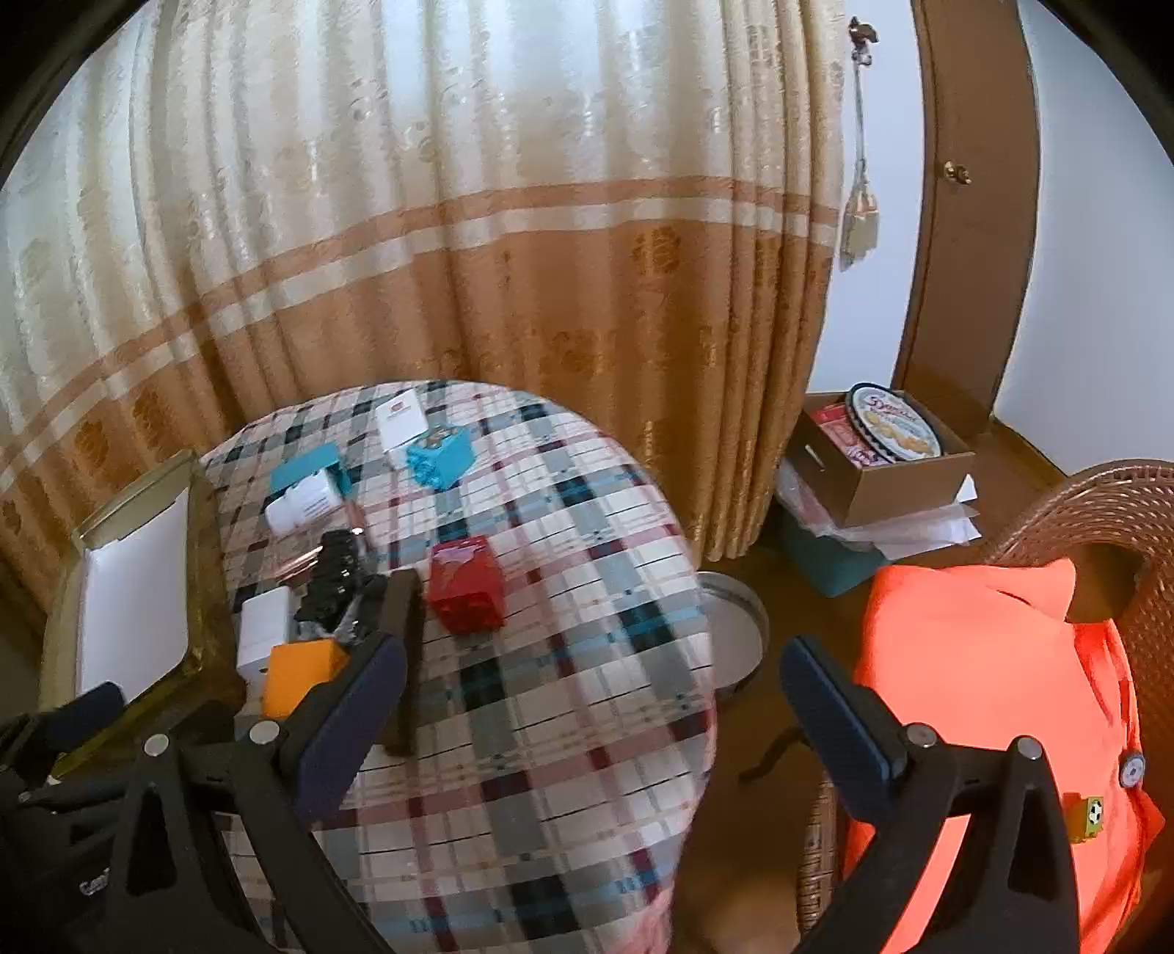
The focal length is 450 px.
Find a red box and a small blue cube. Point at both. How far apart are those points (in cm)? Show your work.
Red box: pixel (467, 588), depth ≈ 20.6 cm
Small blue cube: pixel (442, 455), depth ≈ 30.1 cm
Difference across the image ≈ 8.7 cm
Depth difference = 30.1 - 20.6 = 9.5 cm
Straight-line distance = √(difference across the image² + depth difference²) = √(8.7² + 9.5²) = 12.9 cm
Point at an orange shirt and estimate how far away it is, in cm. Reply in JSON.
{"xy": [931, 667], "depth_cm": 28.6}
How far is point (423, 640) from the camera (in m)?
0.216
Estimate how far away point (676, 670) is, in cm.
19.1
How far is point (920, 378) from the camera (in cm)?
99.8
